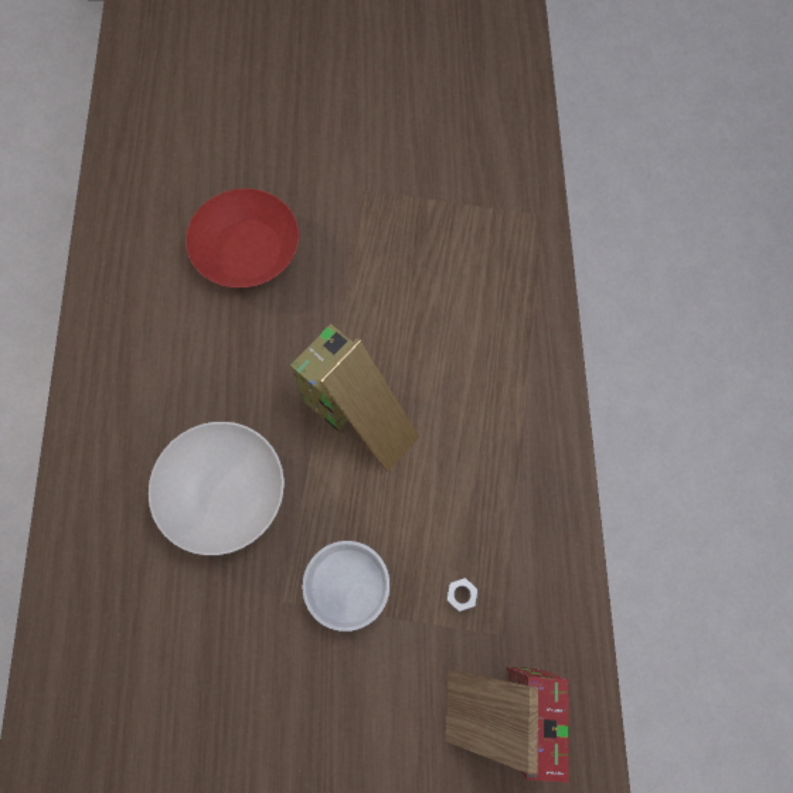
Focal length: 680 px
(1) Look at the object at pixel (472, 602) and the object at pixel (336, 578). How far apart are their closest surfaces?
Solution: 0.081 m
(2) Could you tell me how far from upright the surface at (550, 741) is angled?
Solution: 90°
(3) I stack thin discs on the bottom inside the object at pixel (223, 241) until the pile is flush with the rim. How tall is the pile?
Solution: 0.038 m
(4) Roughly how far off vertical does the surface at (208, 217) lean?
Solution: 40°
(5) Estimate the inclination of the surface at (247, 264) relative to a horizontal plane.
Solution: 0°
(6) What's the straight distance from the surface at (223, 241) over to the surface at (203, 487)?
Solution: 0.400 m
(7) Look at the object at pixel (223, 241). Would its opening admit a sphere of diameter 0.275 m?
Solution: nope
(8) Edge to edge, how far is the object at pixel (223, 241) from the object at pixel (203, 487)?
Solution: 0.213 m
